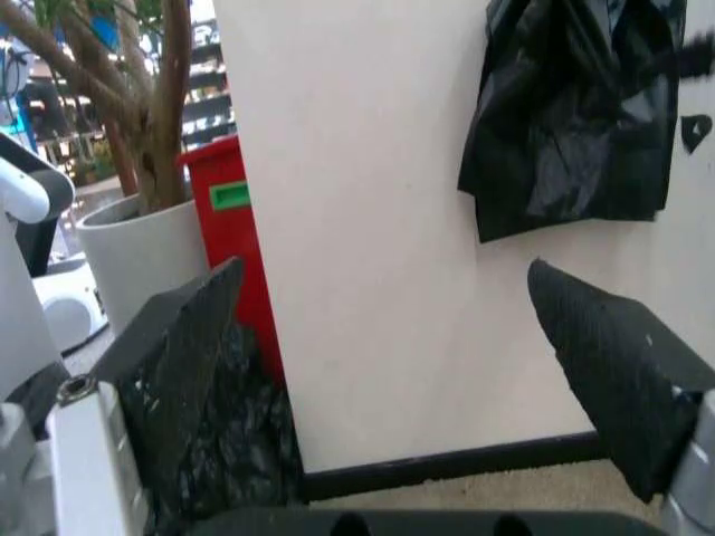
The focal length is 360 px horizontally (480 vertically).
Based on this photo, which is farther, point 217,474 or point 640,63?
point 217,474

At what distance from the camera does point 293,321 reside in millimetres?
688

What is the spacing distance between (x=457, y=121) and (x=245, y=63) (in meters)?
0.347

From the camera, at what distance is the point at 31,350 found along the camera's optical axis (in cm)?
76.7

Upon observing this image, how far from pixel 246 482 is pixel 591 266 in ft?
2.279

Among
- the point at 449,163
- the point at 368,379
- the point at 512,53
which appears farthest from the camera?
the point at 368,379

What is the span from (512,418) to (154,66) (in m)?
1.068

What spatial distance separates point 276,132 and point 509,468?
0.694 metres

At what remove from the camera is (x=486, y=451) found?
76.3 cm

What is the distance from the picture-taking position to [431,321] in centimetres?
68.4

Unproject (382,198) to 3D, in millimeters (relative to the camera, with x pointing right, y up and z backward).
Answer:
(48, 92, -623)

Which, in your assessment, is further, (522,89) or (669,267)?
(669,267)

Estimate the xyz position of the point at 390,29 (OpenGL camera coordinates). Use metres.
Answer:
(0.055, 0.277, -0.553)

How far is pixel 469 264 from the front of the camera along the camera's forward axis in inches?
25.69

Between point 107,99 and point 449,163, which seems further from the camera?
point 107,99

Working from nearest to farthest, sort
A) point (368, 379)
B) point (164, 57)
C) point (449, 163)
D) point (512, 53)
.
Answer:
point (512, 53) → point (449, 163) → point (368, 379) → point (164, 57)

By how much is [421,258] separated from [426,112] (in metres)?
0.189

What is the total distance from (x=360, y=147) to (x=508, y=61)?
23.9 cm

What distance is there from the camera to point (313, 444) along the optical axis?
30.24 inches

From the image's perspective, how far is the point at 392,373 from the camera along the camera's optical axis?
71.7 centimetres

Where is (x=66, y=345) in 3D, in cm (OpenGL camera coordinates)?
(-121.9, -24.1, -151.2)

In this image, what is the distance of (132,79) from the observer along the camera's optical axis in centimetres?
93.8

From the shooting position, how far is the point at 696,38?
0.545 meters
